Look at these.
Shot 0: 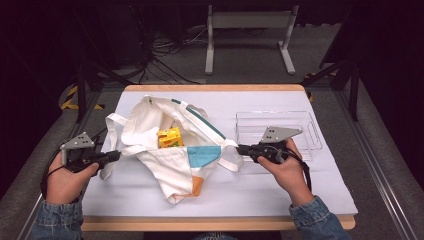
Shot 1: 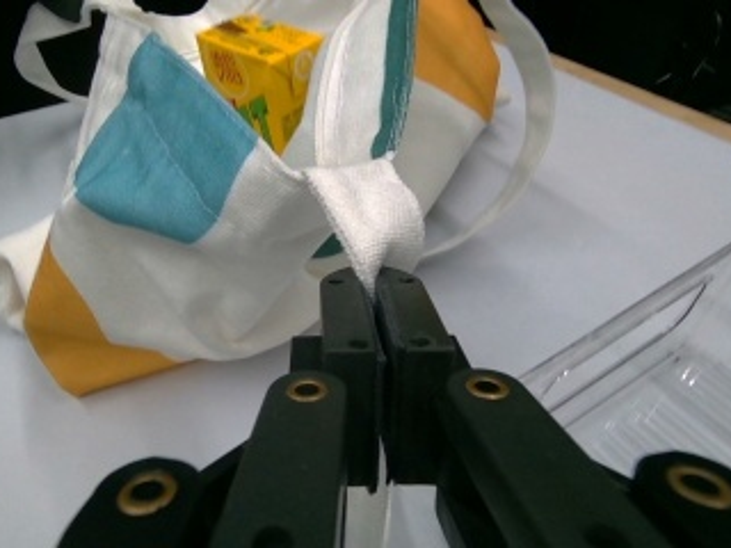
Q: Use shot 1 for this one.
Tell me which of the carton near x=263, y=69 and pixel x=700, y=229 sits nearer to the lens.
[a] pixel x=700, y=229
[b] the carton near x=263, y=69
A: [b]
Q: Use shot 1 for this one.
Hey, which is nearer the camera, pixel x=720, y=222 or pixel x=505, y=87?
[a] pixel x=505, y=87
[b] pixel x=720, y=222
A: [b]
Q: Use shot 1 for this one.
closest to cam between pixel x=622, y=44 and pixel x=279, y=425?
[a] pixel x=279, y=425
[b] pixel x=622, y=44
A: [a]
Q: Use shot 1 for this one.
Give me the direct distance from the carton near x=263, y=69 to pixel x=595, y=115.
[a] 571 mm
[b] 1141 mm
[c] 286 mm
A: [c]
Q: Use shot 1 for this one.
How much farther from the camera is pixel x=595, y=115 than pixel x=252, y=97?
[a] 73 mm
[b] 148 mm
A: [b]
